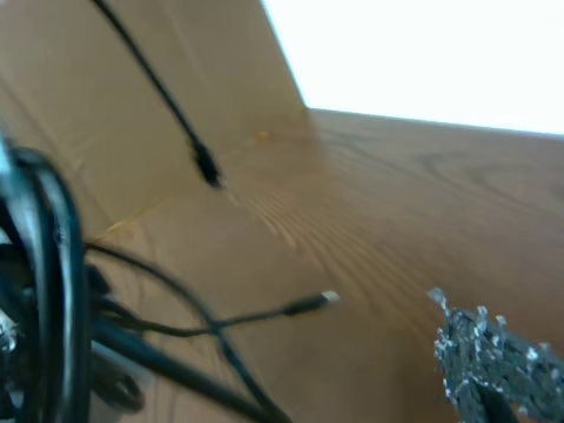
front-most of pixel (463,140), pixel (394,136) = Pixel (463,140).
nearer item, pixel (168,131) vs pixel (356,329) = Pixel (356,329).
est. distance pixel (356,329) to pixel (421,294) = 7.6cm.
